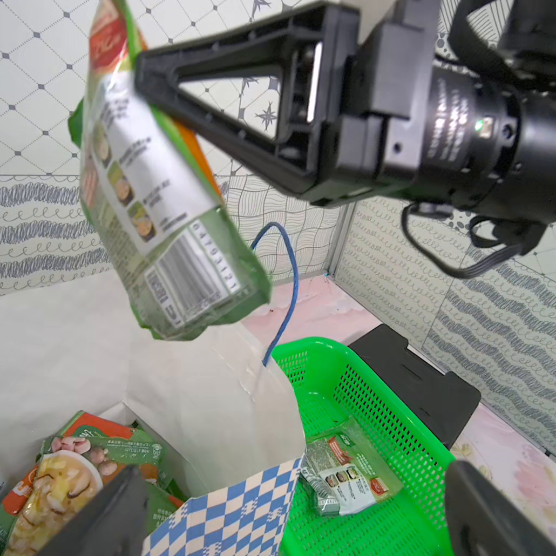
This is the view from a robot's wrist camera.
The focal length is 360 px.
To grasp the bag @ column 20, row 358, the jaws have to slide left.
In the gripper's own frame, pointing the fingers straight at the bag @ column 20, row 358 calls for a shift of 25.5 centimetres to the left and 12.7 centimetres down.
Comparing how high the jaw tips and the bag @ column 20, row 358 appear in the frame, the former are lower.
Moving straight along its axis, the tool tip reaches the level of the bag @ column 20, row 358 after 20.6 centimetres.
